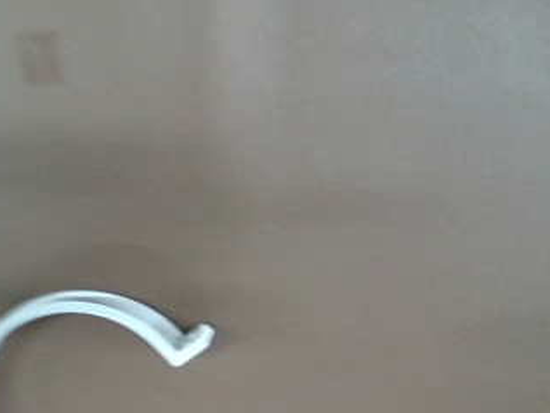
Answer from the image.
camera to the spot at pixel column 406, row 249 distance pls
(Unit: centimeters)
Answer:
Close to 41.8 cm.
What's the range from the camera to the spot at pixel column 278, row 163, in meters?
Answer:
Close to 0.408 m.
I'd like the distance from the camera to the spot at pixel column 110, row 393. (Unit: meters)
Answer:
Estimated at 0.432 m.
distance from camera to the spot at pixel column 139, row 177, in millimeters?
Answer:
The camera is 408 mm from the spot at pixel column 139, row 177.
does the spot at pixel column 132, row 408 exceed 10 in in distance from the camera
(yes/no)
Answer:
Yes.
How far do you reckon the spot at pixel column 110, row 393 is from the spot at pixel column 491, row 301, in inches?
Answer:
roughly 10.0 in
